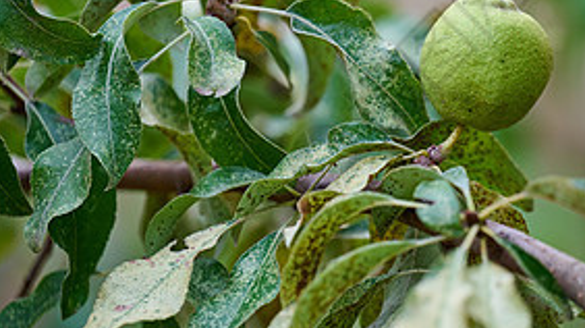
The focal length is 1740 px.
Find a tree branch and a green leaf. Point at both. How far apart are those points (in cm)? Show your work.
Tree branch: pixel (550, 258), depth ≈ 58.0 cm
Green leaf: pixel (110, 98), depth ≈ 63.6 cm
Difference in the image plane ≈ 16.5 cm
Depth difference = 63.6 − 58.0 = 5.6 cm
Distance = √(difference in the image plane² + depth difference²) = √(16.5² + 5.6²) = 17.4 cm
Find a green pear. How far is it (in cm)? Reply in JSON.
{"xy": [484, 63], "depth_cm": 62.1}
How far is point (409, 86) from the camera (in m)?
0.661
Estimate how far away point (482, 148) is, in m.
0.667
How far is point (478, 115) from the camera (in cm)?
62.9
